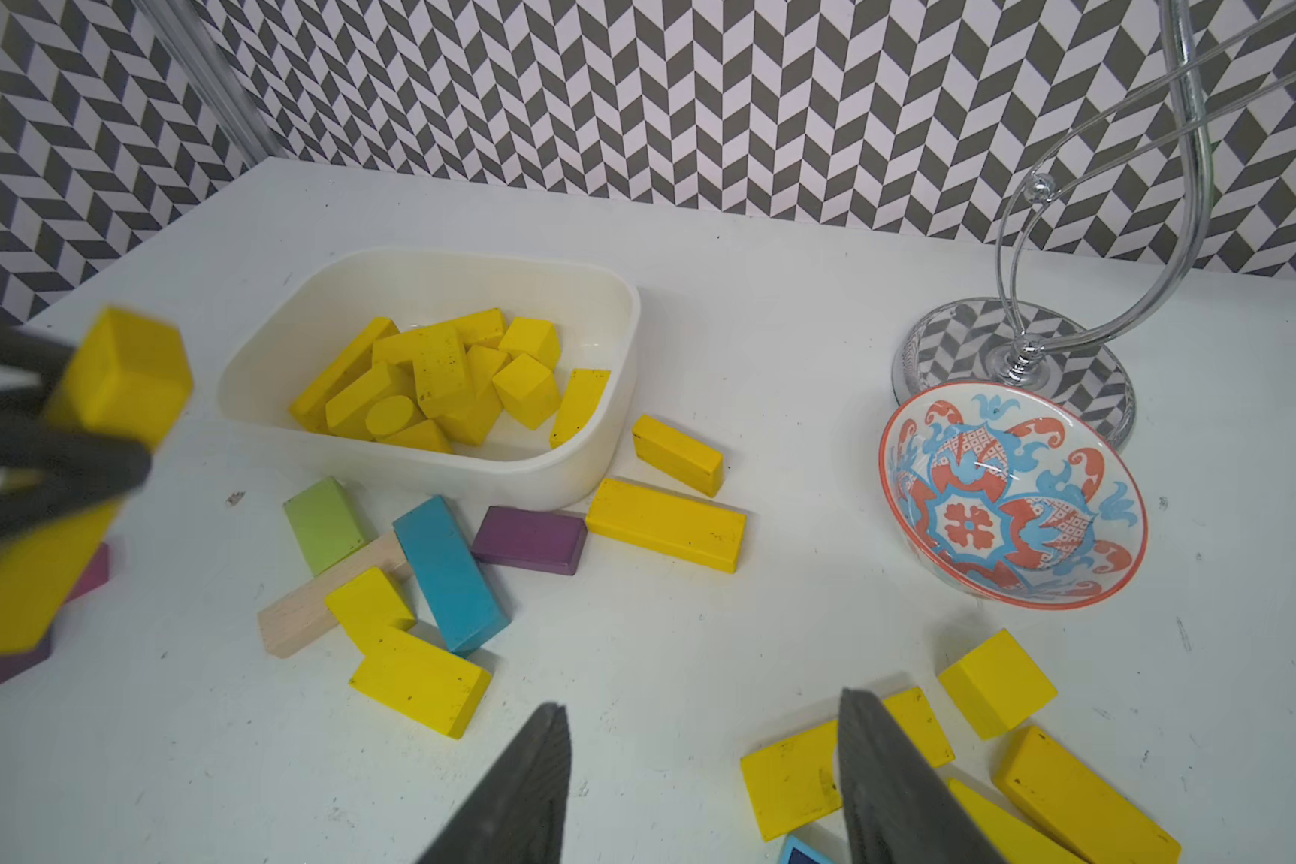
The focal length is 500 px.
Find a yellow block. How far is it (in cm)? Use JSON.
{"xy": [122, 392], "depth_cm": 12.5}
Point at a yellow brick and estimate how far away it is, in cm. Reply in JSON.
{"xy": [998, 687], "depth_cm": 22.5}
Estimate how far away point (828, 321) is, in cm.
40.9
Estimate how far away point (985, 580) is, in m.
0.27
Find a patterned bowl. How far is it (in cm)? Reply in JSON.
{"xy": [1013, 499], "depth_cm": 29.2}
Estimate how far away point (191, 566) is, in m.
0.30
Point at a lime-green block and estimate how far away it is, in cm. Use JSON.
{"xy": [322, 518], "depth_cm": 30.4}
